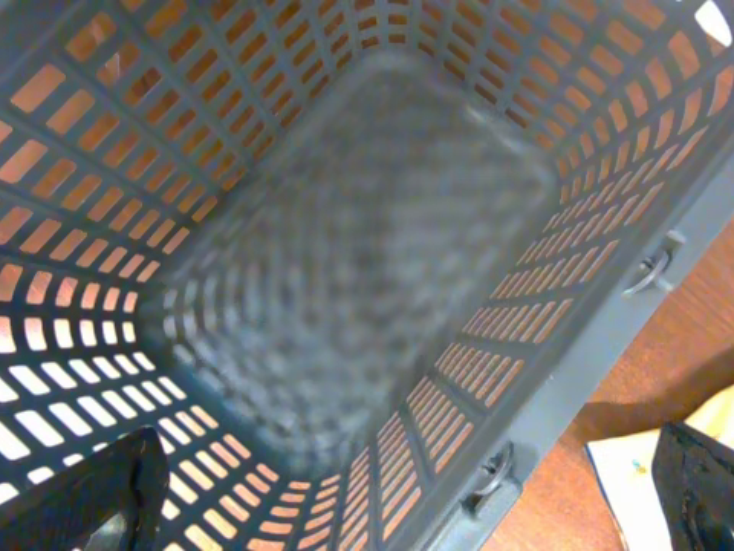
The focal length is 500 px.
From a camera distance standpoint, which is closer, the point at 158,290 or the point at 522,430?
the point at 522,430

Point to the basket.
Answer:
[613,182]

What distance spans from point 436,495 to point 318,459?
259mm

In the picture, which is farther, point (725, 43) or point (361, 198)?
point (361, 198)

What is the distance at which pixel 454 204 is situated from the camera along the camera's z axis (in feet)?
1.49

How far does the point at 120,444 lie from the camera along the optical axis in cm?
8.7

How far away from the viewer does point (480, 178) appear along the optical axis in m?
0.46

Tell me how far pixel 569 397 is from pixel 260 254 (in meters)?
0.33

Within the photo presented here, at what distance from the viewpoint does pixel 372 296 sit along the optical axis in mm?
445

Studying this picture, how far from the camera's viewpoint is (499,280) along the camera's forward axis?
1.440 feet

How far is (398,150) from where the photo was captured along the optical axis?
463 millimetres

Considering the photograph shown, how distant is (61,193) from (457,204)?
0.30m

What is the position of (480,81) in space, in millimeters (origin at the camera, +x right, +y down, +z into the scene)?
(104, -177, 445)

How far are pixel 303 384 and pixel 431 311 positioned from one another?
0.13m

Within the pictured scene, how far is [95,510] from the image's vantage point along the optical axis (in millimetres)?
78

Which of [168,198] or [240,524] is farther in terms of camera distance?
[168,198]

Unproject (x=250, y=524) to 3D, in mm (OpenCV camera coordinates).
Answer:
(-75, 161, 328)

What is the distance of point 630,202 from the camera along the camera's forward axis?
0.25 m
